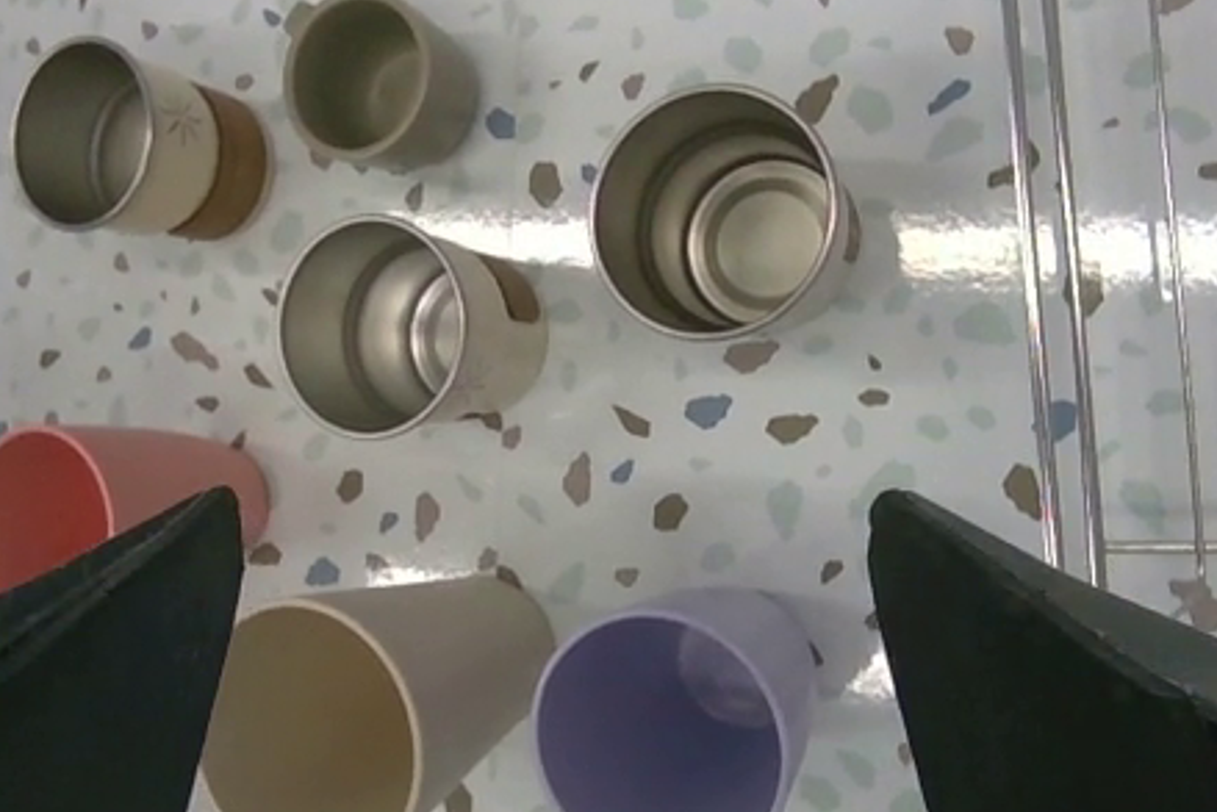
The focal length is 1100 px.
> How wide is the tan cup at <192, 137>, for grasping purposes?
6 cm.
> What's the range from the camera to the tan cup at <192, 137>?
44 cm.
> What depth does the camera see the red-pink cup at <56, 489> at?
44 cm.
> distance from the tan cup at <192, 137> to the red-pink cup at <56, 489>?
15 cm.
